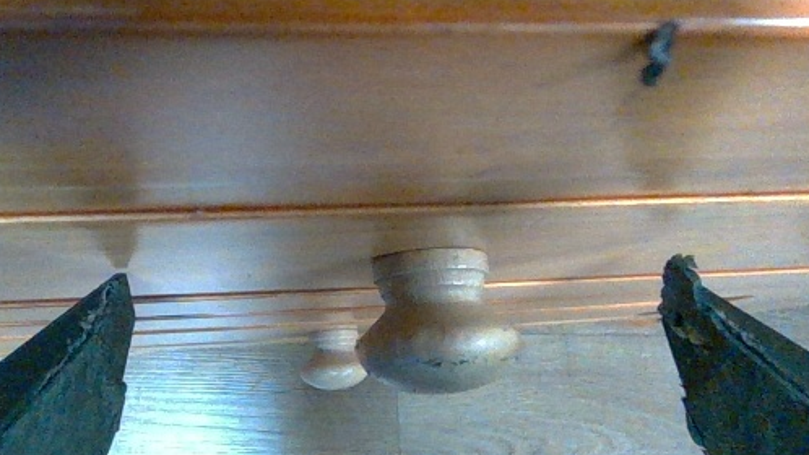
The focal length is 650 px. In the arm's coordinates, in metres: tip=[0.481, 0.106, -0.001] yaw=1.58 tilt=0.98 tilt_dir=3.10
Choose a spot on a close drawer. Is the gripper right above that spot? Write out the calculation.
Close drawer: pixel (302, 122)
Going straight down, the gripper lands at: (384, 290)
Error right in the image ≈ -0.014 m
Error up in the image ≈ 0.004 m
Image right, in the arm's axes = (cos(yaw), sin(yaw)) = (cos(1.58), sin(1.58)) = (-0.009, 1.000)
Image up, in the arm's axes = (-sin(yaw), cos(yaw)) = (-1.000, -0.009)
Move = error right × image right + error up × image up = -0.014 × (-0.009, 1.000) + 0.004 × (-1.000, -0.009) = (-0.004, -0.014) m
Target = tip + move = (0.481, 0.106) + (-0.004, -0.014) = (0.477, 0.092) m
Distance to move = √((-0.004)² + (-0.014)²) = 0.015 m
Lined up (within 0.02 m)? 0.015 < 0.02, so yes
